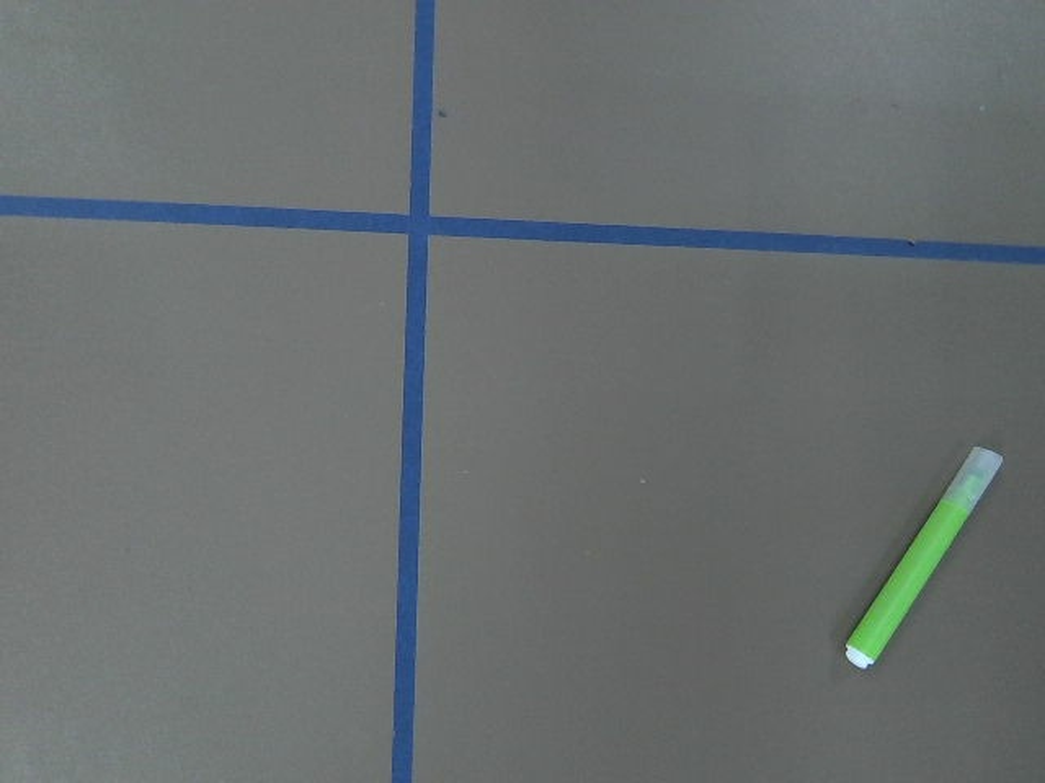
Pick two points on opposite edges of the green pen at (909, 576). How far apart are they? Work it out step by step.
Real span ≈ 13.5 cm
Edge pixels: (852, 665), (990, 451)
Span in the image = √((990 - 852)² + (665 - 451)²) = 255 px
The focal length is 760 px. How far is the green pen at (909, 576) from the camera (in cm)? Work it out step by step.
Depth = focal length · real span / span in the image = 760 · 13.5 / 255 = 40.2 cm
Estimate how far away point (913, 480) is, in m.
0.41
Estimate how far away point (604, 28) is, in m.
0.40
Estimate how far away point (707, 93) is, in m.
0.41
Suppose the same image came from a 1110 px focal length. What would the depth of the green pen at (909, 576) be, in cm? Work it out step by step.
Depth = focal length · real span / span in the image = 1110 · 13.5 / 255 = 58.8 cm
